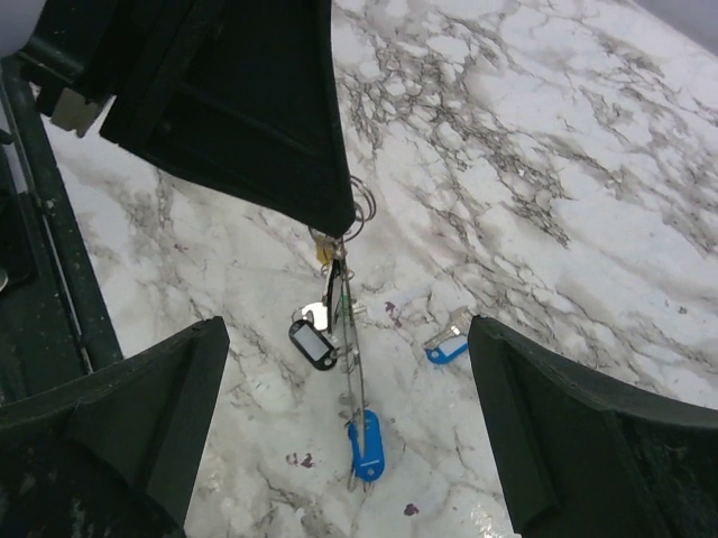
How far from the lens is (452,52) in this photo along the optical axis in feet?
1.719

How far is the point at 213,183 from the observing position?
132 mm

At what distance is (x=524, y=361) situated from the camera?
100mm

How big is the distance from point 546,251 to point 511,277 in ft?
0.145

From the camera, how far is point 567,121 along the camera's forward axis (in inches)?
18.39

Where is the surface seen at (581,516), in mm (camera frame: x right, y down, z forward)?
(37, 42, 74)

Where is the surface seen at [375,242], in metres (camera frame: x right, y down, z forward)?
(0.012, -0.027, 0.401)

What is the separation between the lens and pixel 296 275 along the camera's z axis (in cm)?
38.7

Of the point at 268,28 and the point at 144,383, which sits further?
the point at 268,28

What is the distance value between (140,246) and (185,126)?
0.321 meters

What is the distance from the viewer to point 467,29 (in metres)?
0.543

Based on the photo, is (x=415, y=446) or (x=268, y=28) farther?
(x=415, y=446)

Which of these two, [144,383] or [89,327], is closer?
[144,383]

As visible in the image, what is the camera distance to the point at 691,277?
379 mm

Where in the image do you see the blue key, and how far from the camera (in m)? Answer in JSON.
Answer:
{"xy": [370, 443], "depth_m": 0.313}

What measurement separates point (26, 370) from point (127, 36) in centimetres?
36.0

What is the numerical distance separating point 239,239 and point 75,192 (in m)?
0.182

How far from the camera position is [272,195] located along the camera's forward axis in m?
0.148
